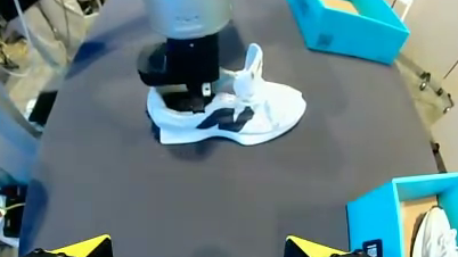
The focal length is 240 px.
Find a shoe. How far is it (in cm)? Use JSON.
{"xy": [250, 112], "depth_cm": 39.5}
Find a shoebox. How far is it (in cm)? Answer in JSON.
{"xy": [341, 15], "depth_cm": 42.6}
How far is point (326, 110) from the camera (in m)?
0.46
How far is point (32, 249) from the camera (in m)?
0.37
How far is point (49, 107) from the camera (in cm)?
101.5
